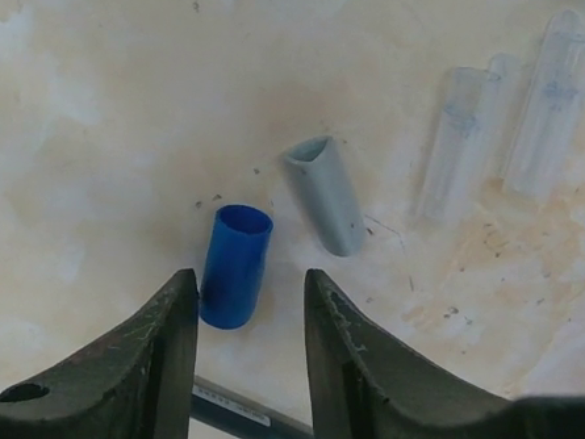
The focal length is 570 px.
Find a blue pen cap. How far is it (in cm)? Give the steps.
Position in the image: (239, 230)
Endpoints: (222, 327), (247, 205)
Size in the image = √((247 - 222)² + (327 - 205)²) = 125 px
Real size ≈ 3.5 cm
Distance = focal length × real size / size in the image = 570 × 3.5 / 125 = 16.0 cm
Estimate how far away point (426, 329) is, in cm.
17.6
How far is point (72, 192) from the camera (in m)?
0.147
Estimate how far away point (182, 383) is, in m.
0.112
